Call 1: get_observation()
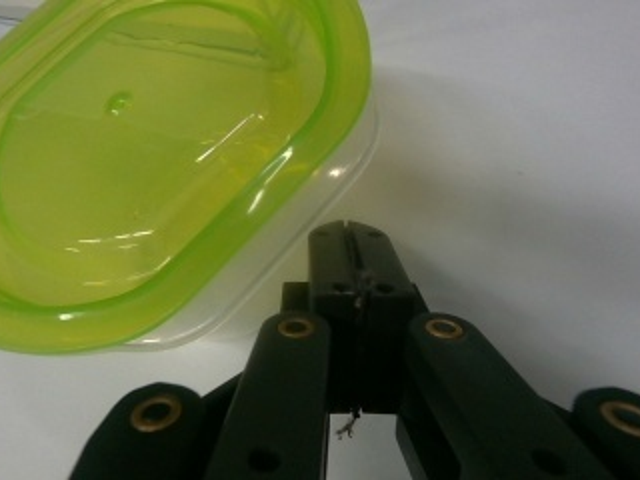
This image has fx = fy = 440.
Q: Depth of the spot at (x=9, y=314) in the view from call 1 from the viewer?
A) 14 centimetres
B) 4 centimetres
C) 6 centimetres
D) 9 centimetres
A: A
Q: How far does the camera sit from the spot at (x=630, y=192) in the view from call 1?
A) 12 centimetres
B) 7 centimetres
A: A
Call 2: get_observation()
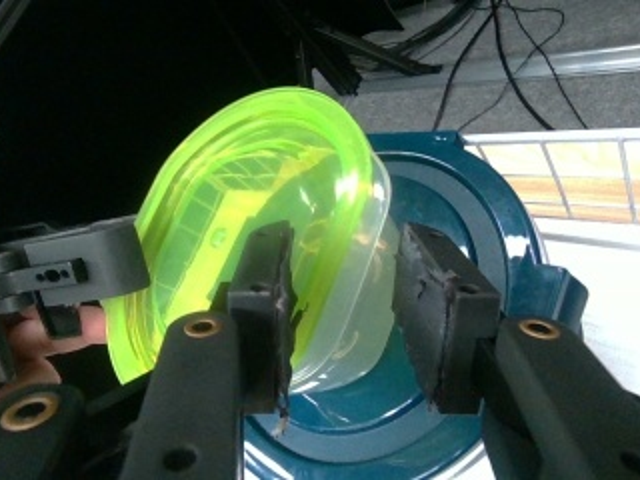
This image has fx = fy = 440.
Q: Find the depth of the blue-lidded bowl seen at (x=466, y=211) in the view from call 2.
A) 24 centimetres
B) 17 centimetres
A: B
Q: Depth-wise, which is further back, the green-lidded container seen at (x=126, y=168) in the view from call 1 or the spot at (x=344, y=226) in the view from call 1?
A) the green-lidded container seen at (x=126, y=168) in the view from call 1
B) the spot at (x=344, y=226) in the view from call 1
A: A
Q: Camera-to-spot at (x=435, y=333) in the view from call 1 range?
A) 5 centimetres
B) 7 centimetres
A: B
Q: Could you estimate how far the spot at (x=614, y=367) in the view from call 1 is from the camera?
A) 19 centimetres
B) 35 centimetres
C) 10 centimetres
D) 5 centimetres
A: C
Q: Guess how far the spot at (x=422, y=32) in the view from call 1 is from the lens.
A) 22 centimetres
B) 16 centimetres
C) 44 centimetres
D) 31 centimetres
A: B
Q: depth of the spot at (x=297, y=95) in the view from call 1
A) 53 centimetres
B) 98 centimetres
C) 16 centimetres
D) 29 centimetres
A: C
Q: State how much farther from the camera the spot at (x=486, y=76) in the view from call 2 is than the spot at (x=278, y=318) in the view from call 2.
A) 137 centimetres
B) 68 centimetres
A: A
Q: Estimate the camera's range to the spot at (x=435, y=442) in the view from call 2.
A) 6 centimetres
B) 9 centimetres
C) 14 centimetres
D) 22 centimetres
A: C
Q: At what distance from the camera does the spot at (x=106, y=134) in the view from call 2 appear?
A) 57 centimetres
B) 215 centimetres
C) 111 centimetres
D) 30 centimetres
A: C
